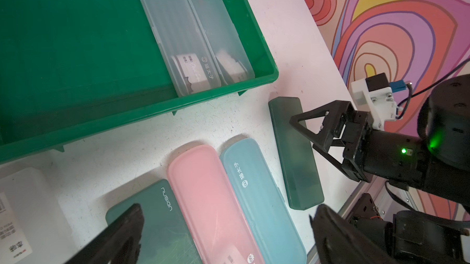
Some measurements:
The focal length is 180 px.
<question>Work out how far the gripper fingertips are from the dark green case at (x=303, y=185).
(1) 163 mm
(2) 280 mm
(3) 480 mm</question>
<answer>(2) 280 mm</answer>
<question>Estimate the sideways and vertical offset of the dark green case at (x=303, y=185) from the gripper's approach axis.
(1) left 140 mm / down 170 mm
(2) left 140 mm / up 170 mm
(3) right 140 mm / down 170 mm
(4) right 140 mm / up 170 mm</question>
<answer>(3) right 140 mm / down 170 mm</answer>
